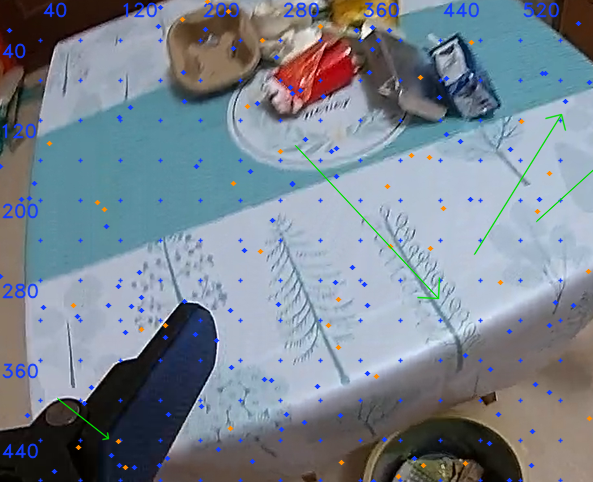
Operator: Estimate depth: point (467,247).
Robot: ~14.8 inches
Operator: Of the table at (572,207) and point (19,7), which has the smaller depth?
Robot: the table at (572,207)
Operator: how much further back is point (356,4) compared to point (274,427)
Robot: ~8.0 inches
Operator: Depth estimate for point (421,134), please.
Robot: ~17.8 inches
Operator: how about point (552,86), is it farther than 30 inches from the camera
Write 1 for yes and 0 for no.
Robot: 0
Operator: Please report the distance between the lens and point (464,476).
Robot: ~31.4 inches
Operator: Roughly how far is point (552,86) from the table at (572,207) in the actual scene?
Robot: ~6.6 inches
